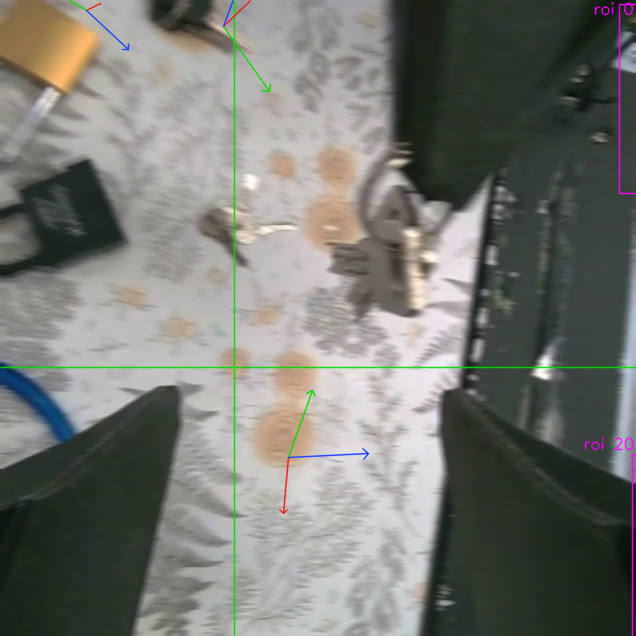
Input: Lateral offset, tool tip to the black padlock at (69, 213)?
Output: 144 millimeters left.
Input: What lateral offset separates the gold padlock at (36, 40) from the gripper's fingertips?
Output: 175 millimeters left.
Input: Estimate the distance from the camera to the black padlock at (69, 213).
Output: 333 millimeters.
